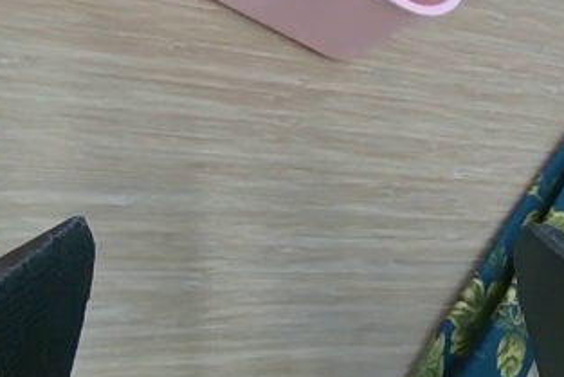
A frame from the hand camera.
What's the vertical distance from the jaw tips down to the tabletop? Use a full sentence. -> To bring its tips level with the tabletop, the hand must descend 7.1 inches.
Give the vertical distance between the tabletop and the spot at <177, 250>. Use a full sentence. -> The spot at <177, 250> is 0.0 inches above the tabletop.
